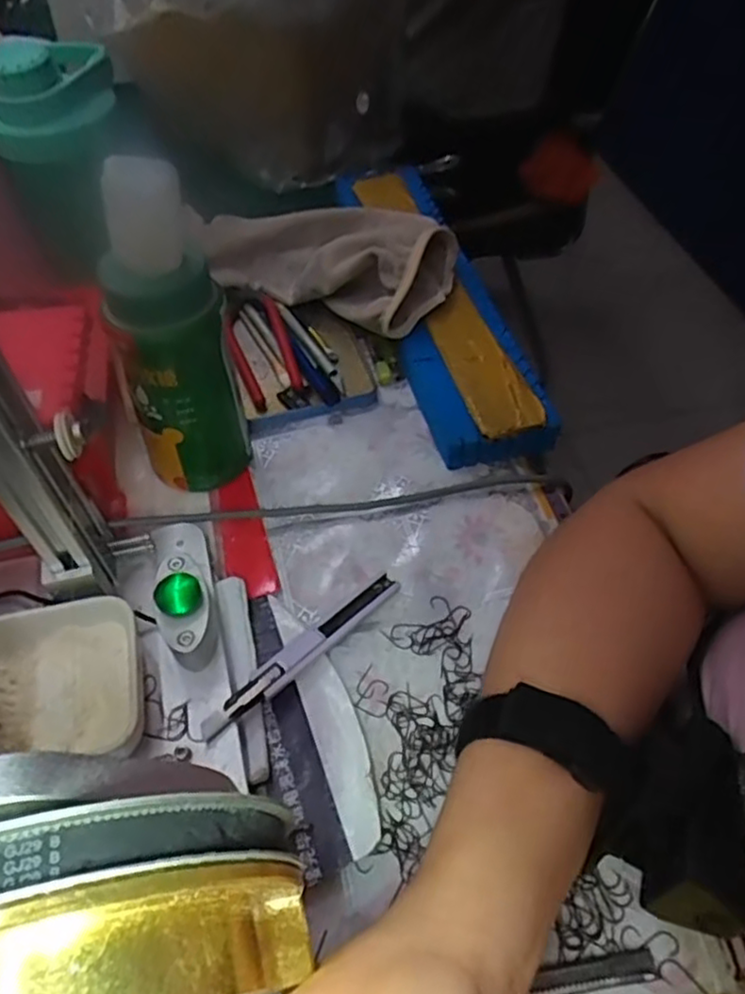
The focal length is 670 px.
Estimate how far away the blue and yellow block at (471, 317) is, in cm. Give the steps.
Opposite edges: (371, 178), (512, 459)
Real size ≈ 25.2 cm
Size in pixels = √((512 - 371)² + (459 - 178)²) = 314 px
Distance from the camera = focal length · real size / size in pixels = 670 · 25.2 / 314 = 53.8 cm
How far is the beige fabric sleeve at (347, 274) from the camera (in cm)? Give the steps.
Opposite edges: (204, 249), (453, 284)
Real size ≈ 20.0 cm
Size in pixels = √((453 - 204)² + (284 - 249)²) = 251 px
Distance from the camera = focal length · real size / size in pixels = 670 · 20.0 / 251 = 53.4 cm
